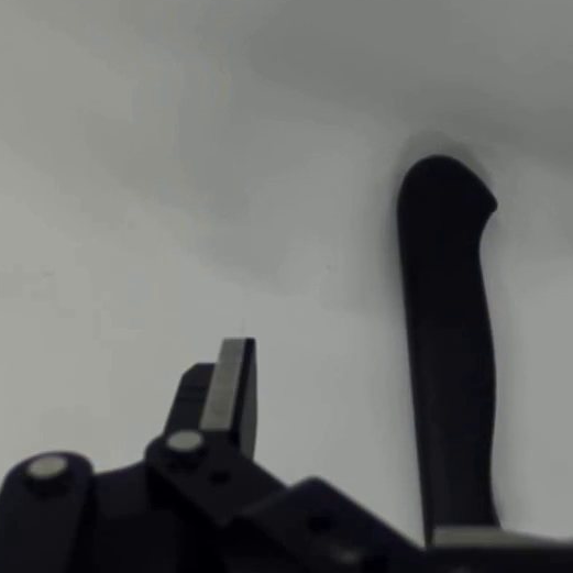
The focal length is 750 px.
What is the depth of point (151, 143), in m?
0.184
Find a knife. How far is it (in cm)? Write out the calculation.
Position in the image: (449, 340)
Opposite edges: (408, 350), (492, 349)
Size in pixels = √((492 - 408)² + (350 - 349)²) = 84 px
Real size ≈ 2.1 cm
Depth = focal length · real size / size in pixels = 750 · 2.1 / 84 = 18.8 cm
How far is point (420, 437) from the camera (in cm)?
18.6
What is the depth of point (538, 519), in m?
0.196
